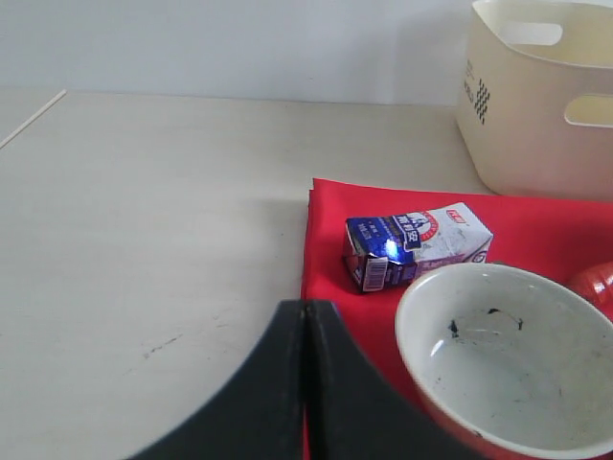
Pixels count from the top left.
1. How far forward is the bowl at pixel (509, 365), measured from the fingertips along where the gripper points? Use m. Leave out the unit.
0.149
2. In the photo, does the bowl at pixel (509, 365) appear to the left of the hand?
no
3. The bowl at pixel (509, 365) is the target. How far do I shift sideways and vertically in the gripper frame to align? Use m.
right by 0.129, down by 0.128
